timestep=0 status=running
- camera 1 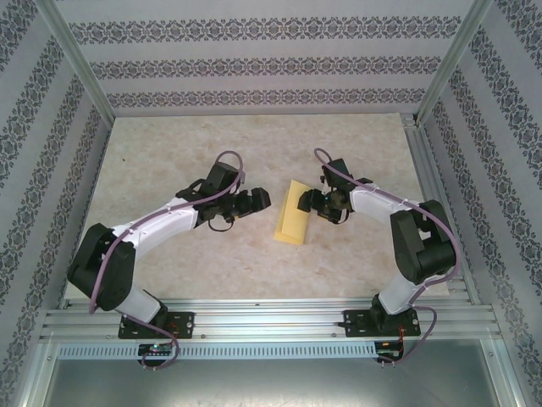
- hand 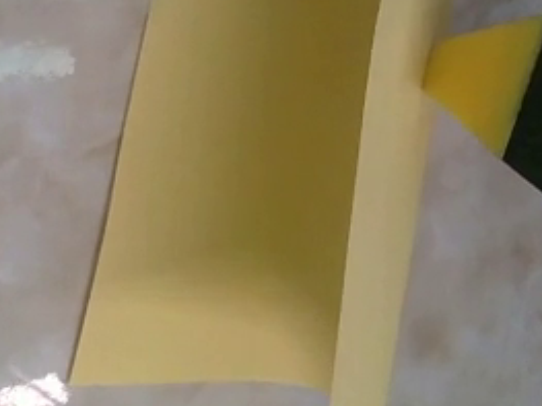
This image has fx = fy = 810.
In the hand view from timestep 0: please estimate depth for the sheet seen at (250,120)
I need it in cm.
24.5 cm
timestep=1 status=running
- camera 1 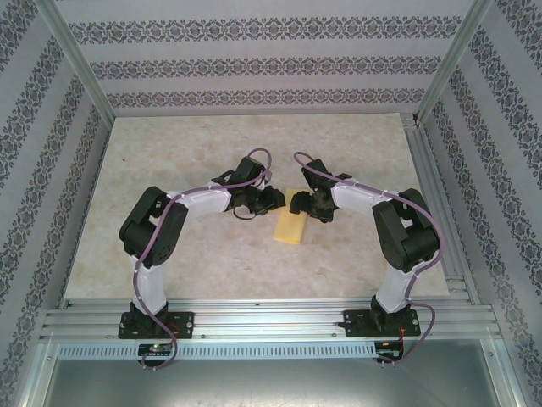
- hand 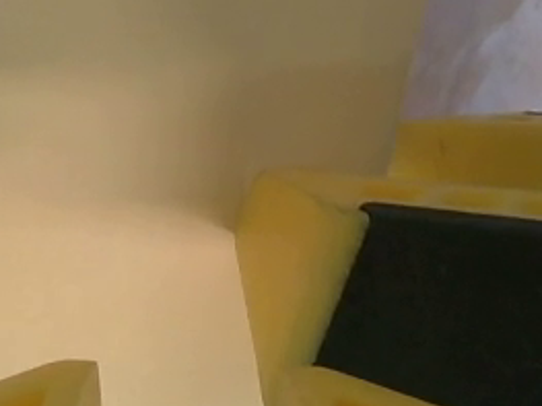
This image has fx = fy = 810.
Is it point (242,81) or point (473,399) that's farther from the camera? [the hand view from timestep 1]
point (242,81)
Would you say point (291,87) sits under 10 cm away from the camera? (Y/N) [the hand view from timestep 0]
N
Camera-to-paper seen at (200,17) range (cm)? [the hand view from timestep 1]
14.7 cm
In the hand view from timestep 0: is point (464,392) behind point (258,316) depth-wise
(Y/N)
Y
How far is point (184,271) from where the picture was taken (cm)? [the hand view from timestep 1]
16.5 cm
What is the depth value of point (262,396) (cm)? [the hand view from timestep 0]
27.1 cm
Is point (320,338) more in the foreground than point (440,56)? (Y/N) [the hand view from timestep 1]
Y
